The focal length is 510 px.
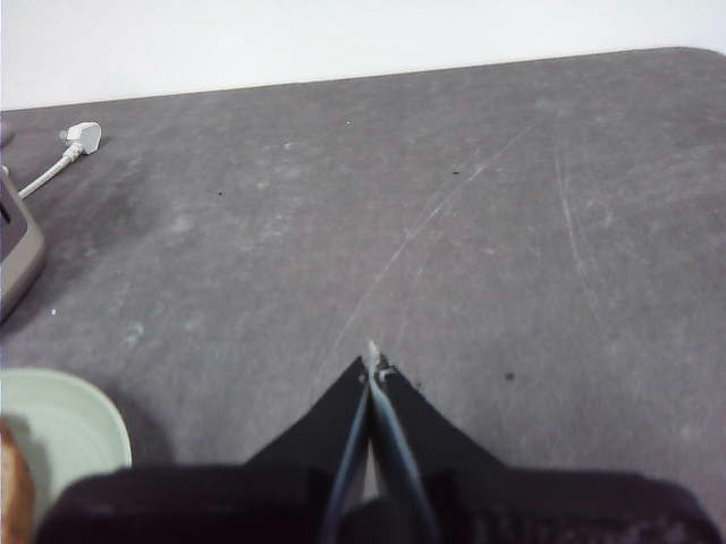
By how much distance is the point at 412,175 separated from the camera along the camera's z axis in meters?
0.490

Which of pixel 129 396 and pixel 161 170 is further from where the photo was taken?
pixel 161 170

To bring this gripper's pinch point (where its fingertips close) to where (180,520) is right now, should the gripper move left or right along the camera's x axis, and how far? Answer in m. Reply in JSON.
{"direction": "left", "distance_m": 0.019}

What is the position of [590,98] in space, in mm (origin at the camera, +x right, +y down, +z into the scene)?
(251, -199, 592)

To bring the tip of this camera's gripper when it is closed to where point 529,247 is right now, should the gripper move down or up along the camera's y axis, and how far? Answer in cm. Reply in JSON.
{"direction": "up", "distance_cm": 4.3}

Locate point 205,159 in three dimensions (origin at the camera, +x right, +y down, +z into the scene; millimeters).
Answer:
(-179, -120, 552)

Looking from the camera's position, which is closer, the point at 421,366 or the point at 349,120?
the point at 421,366

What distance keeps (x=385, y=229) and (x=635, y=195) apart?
0.213m

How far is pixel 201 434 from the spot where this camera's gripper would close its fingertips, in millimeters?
189

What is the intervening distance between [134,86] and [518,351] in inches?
26.13

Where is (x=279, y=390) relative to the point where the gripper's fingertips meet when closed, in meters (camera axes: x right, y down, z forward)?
(-0.055, 0.045, 0.170)

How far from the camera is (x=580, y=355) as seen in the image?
1.001 feet

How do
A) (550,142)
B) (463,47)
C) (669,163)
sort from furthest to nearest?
1. (463,47)
2. (550,142)
3. (669,163)

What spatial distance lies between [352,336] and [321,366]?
0.031 metres

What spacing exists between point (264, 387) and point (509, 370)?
0.146 metres

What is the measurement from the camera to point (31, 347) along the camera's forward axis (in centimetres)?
34.8

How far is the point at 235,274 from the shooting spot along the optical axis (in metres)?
0.392

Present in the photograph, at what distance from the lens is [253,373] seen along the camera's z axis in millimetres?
314

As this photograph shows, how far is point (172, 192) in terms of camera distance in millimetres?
503

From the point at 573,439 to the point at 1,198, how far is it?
1.311 feet

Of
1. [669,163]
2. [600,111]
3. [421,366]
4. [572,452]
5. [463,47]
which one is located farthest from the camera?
[463,47]

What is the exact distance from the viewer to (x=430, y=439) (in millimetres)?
87

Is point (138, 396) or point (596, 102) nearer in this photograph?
point (138, 396)

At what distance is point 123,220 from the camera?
467mm

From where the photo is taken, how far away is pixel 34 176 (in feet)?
1.823

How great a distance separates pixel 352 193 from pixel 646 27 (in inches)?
19.90

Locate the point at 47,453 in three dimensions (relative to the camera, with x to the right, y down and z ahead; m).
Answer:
(-0.178, 0.101, 0.281)
